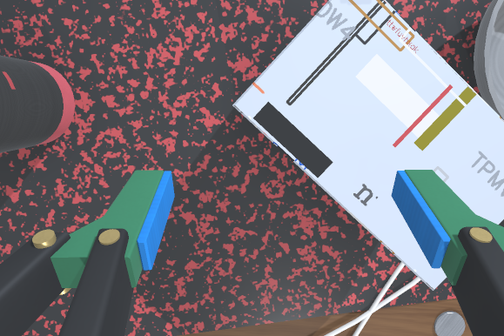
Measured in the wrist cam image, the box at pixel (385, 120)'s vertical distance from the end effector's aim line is 0.2 centimetres up.
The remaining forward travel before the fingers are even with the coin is 6.8 centimetres.
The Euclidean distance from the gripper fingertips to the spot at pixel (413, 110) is 7.3 centimetres.
